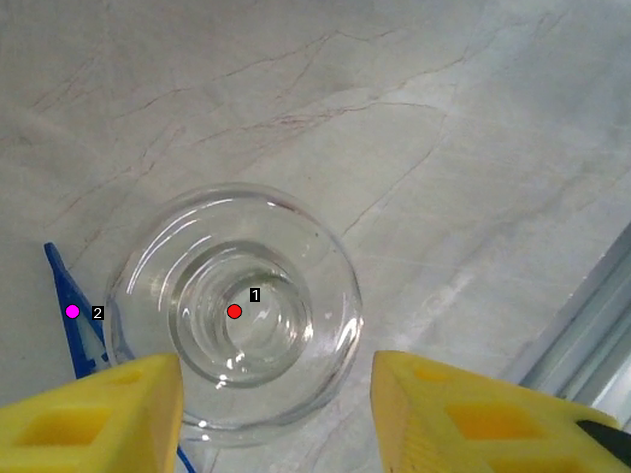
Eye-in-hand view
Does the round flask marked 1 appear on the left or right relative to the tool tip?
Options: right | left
left
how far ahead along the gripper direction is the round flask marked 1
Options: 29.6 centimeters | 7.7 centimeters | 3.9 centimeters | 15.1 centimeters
7.7 centimeters
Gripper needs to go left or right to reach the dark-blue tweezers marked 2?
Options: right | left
left
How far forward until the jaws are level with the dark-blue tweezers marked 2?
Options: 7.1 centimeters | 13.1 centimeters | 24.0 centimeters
7.1 centimeters
